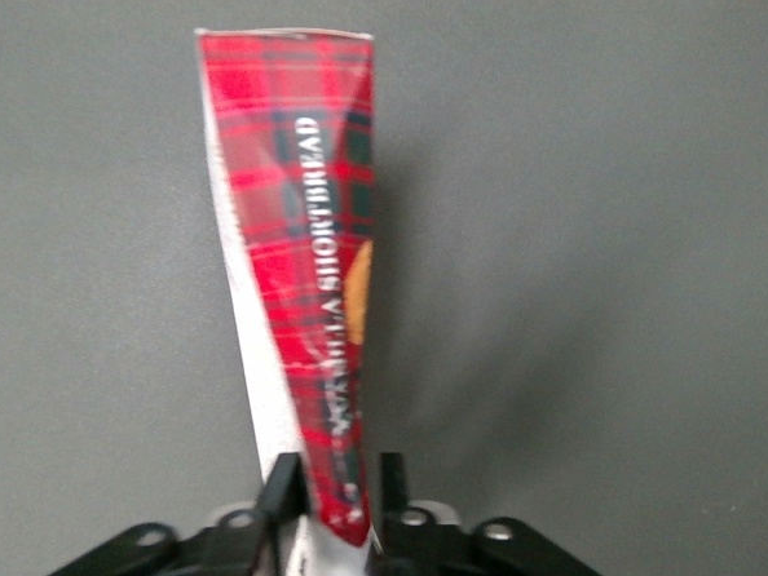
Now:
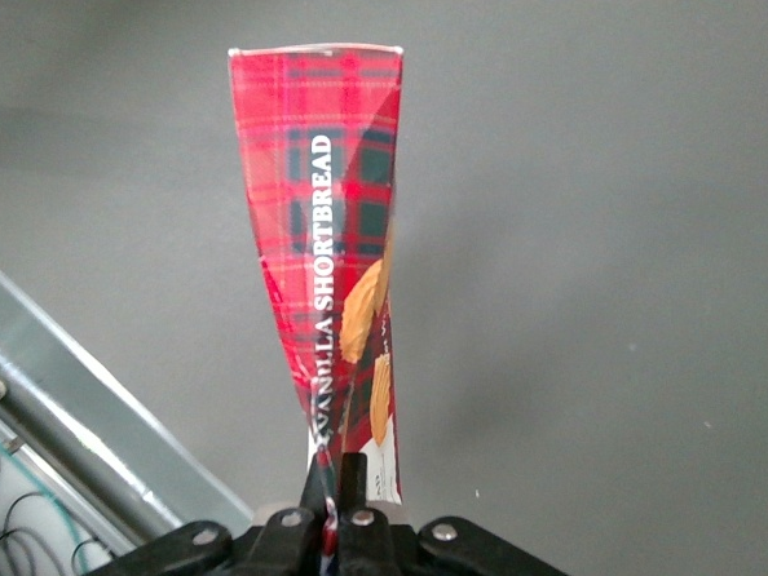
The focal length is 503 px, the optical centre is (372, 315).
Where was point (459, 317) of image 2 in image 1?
[468, 355]
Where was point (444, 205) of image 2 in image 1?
[401, 128]
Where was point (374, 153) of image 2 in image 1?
moved
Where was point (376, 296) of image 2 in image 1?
moved
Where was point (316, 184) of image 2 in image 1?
moved
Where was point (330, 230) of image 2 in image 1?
moved
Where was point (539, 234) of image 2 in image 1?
[610, 159]
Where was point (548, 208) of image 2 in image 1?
[622, 102]
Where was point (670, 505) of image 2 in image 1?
out of view
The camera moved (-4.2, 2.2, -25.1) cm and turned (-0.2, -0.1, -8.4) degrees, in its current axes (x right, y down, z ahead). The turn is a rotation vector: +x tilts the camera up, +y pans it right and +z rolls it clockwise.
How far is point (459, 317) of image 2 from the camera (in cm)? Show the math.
In image 1: (468, 355)
Lens distortion: small
Corrected for the turn = (468, 355) rotated by (0.2, 0.1, 8.4) degrees = (462, 367)
Shift in y = 367 - 317 = 50 px
Pixels from centre = 367 - 315 = 52 px
Depth = (focal length × move down - pixels from centre × move ahead) / shift = (503 × 2.2 - 52 × (-25.1)) / 50 = (1106.6 - (-1305.2)) / 50 = 2411.8 / 50 = 48.2 cm
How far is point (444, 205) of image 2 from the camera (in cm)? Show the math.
In image 1: (401, 128)
Lens distortion: small
Corrected for the turn = (401, 128) rotated by (0.2, 0.1, 8.4) degrees = (429, 132)
Shift in y = 132 - 205 = -73 px
Pixels from centre = 132 - 315 = -183 px
Depth = (focal length × move down - pixels from centre × move ahead) / shift = (503 × 2.2 - (-183) × (-25.1)) / (-73) = (1106.6 - 4593.3) / (-73) = -3486.7 / (-73) = 47.8 cm
